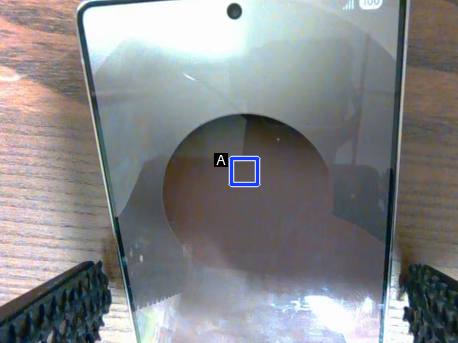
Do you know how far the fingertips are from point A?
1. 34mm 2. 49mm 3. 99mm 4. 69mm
1.
